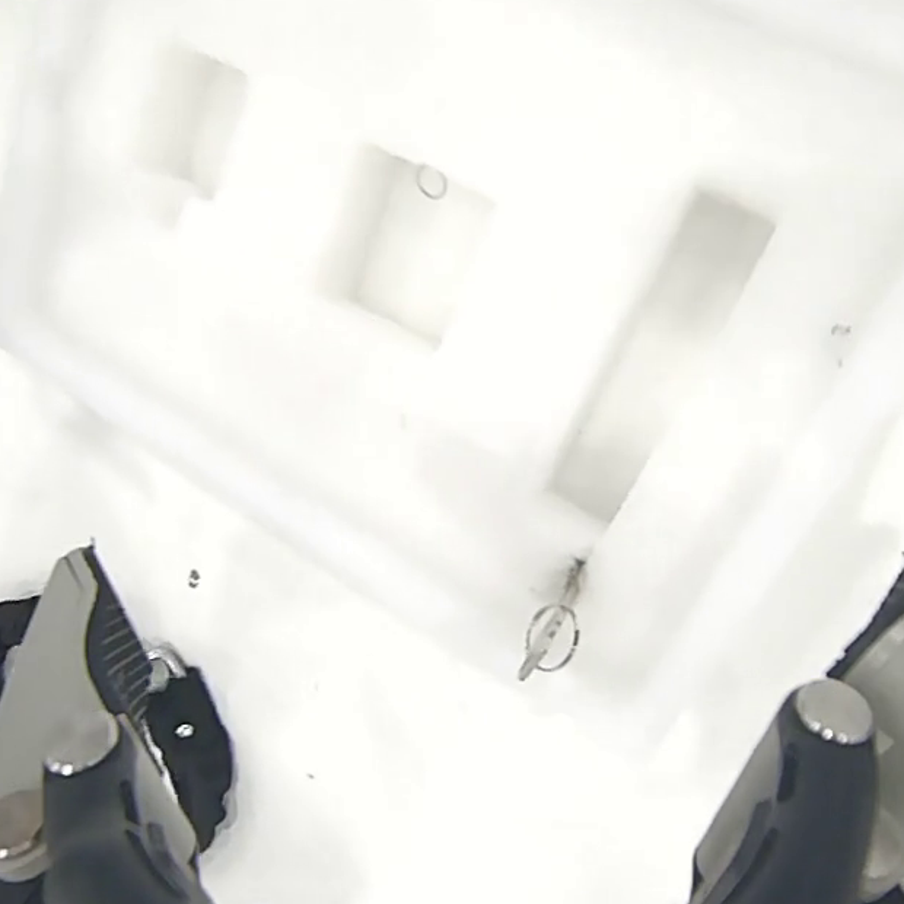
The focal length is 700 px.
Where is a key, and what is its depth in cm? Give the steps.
Pixel: (547, 636)
Endpoints: (543, 672), (570, 564)
Apparent size = √((570 − 543)² + (672 − 564)²) = 111 px
Actual size ≈ 3.7 cm
Distance = focal length × actual size / apparent size = 700 × 3.7 / 111 = 23.3 cm
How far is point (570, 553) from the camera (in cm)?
21.4
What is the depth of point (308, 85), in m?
0.212
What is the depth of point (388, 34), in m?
0.198
